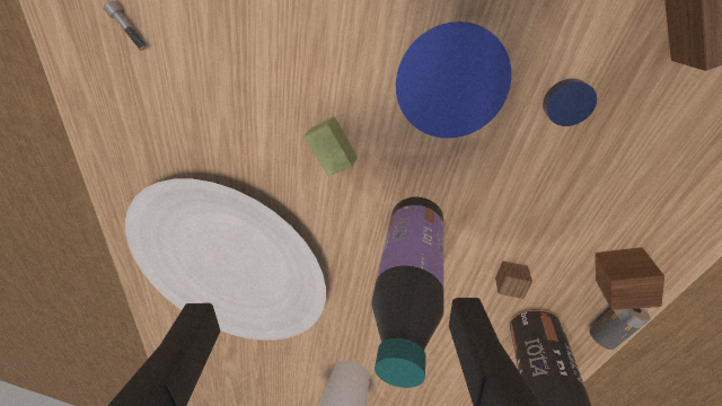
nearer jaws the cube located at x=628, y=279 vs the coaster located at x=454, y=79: the coaster
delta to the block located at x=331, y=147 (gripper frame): left: 1 cm, up: 1 cm, forward: 18 cm
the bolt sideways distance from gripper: left: 18 cm
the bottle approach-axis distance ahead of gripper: 7 cm
